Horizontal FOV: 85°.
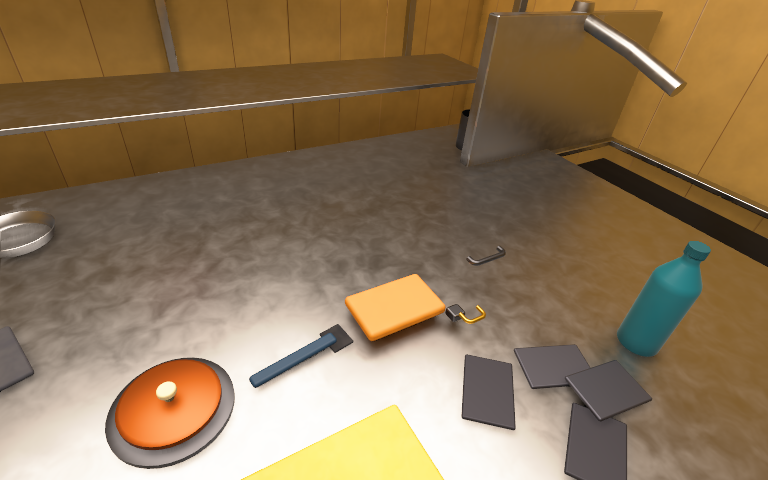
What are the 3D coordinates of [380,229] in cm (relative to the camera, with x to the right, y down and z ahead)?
(-1.0, -3.1, 125.6)

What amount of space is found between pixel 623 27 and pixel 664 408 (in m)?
1.456

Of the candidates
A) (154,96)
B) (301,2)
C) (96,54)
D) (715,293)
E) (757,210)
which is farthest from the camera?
(301,2)

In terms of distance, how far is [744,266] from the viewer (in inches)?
48.91

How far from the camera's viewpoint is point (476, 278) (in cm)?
111.0

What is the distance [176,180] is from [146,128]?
843 mm

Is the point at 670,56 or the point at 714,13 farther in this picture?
the point at 670,56

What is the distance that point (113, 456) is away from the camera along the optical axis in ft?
2.263

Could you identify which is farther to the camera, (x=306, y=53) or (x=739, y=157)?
(x=306, y=53)

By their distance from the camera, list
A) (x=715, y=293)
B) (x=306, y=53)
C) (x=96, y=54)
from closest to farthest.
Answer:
(x=715, y=293), (x=96, y=54), (x=306, y=53)

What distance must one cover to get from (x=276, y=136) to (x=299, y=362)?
1.789 meters

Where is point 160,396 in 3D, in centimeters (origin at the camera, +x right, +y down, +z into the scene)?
(-37.8, 26.5, 71.4)

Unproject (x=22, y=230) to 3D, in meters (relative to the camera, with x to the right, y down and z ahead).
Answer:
(-0.967, -0.025, 1.130)

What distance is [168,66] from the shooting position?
6.248 ft

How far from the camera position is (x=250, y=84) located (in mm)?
1567

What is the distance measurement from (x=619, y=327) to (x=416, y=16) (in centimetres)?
207.7

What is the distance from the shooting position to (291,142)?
244.2cm

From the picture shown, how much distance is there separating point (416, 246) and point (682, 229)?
903 millimetres

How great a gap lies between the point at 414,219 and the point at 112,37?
1.525 m

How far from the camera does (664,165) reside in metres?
1.816

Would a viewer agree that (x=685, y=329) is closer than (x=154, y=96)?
Yes

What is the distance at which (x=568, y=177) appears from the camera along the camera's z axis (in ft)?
5.323

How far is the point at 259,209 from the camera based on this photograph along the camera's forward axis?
4.241 feet
